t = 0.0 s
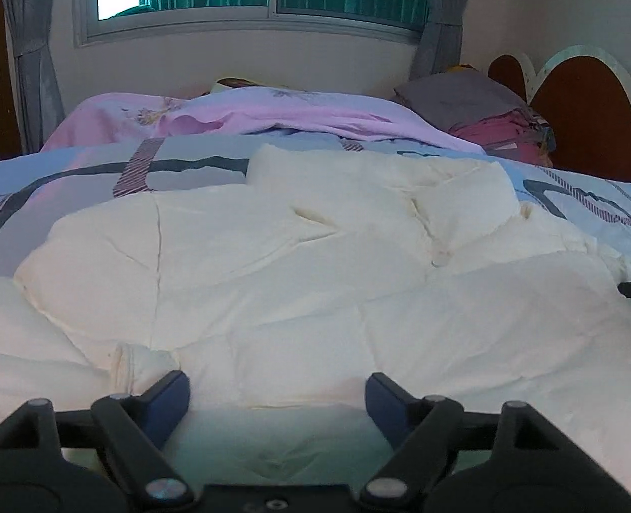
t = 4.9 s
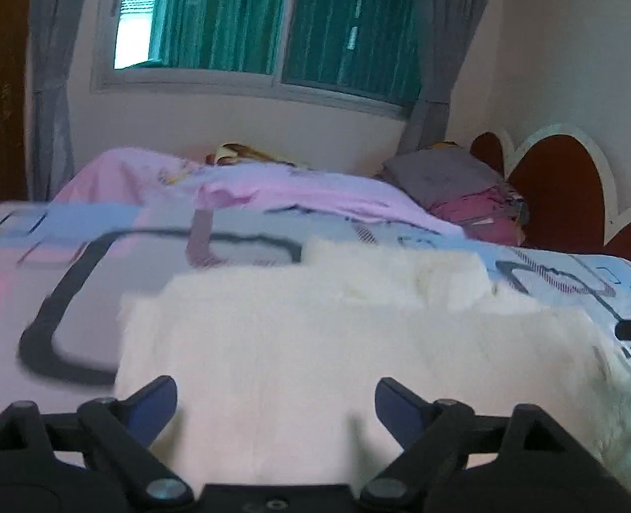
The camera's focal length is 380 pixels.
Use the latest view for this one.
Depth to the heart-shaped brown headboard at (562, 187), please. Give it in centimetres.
about 133.0 centimeters
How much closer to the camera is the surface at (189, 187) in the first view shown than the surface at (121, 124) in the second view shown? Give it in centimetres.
114.0 centimeters
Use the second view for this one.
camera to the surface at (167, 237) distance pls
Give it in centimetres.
about 40.2 centimeters
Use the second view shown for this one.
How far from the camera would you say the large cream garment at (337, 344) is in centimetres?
about 26.6 centimeters
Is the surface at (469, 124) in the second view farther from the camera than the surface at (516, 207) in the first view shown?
yes
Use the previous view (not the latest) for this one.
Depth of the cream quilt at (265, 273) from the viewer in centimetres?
about 18.2 centimeters
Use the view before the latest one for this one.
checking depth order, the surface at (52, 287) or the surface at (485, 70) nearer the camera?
the surface at (52, 287)
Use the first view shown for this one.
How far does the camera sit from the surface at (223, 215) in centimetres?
about 21.2 centimeters
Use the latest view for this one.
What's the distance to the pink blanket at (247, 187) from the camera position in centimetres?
about 64.6 centimeters
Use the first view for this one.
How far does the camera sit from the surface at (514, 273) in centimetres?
about 21.6 centimeters
